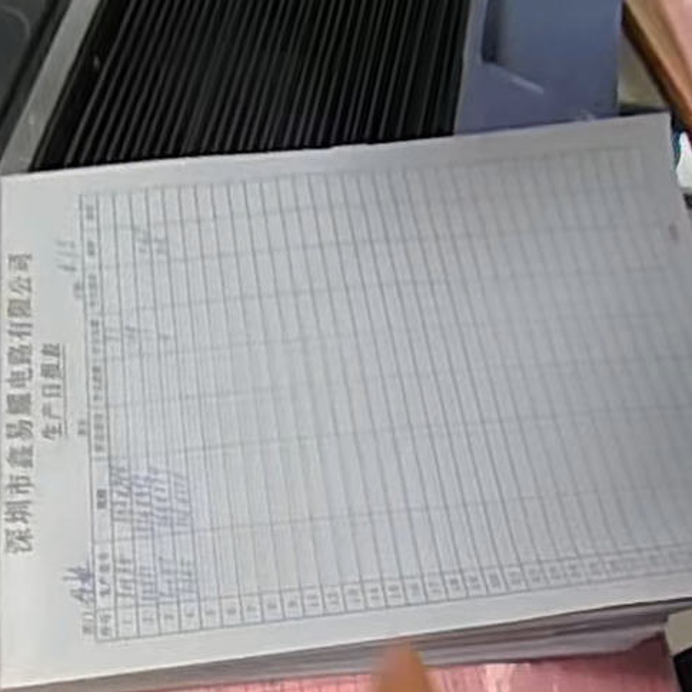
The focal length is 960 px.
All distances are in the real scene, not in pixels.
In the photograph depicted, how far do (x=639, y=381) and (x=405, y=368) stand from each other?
8.9cm

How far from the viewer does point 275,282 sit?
37.9 cm

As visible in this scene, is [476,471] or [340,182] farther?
[340,182]

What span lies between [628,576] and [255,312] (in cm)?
16.5

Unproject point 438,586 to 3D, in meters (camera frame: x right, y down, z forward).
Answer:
(0.030, 0.079, 0.311)

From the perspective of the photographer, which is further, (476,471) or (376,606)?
(476,471)

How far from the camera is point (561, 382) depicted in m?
0.367

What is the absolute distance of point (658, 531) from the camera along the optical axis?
330 millimetres

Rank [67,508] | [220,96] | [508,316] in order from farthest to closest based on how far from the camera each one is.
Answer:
[220,96]
[508,316]
[67,508]

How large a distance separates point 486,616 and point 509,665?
0.023 meters

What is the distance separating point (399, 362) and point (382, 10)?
0.256 metres

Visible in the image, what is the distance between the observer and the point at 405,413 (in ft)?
1.147

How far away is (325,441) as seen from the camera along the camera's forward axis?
0.342m

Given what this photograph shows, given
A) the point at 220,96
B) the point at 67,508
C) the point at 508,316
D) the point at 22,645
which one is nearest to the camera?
the point at 22,645

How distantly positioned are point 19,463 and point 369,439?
124mm

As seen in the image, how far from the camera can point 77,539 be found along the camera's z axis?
0.311m

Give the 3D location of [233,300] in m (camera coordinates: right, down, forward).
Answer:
(-0.044, -0.017, 0.374)

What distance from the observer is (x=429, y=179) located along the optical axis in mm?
418

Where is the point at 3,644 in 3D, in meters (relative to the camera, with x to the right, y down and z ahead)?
(-0.108, 0.093, 0.286)

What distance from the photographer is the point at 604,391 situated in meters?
0.368

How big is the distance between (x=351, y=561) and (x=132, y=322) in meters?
0.127

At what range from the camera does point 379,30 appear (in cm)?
54.4

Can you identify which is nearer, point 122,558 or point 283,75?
point 122,558
